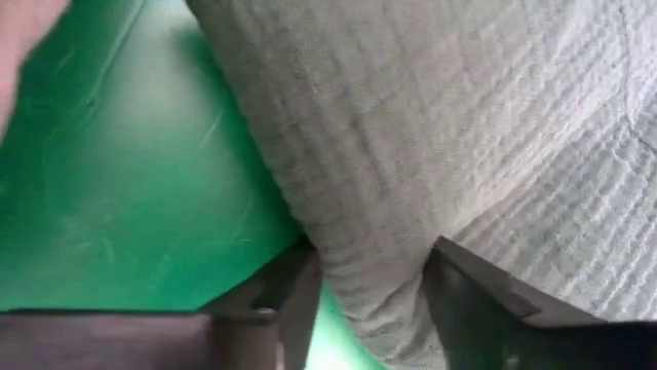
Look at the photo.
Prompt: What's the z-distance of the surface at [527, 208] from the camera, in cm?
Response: 11.8

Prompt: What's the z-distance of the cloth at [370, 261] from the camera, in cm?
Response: 9.2

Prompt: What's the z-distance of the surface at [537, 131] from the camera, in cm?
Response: 11.3

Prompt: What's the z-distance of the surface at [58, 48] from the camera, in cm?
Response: 7.3

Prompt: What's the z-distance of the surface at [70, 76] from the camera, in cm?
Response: 7.4

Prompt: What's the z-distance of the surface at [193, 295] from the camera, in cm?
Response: 9.0

